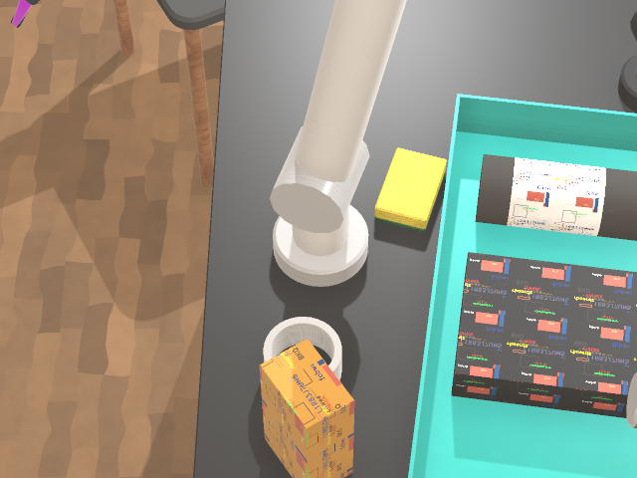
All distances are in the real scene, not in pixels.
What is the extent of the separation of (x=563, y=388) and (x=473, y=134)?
0.43 m

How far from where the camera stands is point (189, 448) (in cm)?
253.9

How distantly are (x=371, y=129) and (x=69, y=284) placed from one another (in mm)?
890

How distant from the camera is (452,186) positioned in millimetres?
1992

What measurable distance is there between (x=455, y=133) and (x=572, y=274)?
0.824 ft

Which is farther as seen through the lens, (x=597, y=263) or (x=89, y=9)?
(x=89, y=9)

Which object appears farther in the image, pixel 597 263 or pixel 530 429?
pixel 597 263

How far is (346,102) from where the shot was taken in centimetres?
163.1

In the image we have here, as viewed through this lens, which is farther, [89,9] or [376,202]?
[89,9]

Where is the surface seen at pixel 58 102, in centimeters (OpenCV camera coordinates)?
(-51.6, -27.2, 298.2)

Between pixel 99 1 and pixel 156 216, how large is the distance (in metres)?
0.58

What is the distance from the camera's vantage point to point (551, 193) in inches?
74.15

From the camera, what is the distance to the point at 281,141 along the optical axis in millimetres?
2042

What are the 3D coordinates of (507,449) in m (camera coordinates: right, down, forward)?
(0.222, 0.248, 1.768)

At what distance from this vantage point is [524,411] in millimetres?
1797

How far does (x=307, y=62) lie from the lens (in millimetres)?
2125

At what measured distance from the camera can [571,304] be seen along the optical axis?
5.949 feet
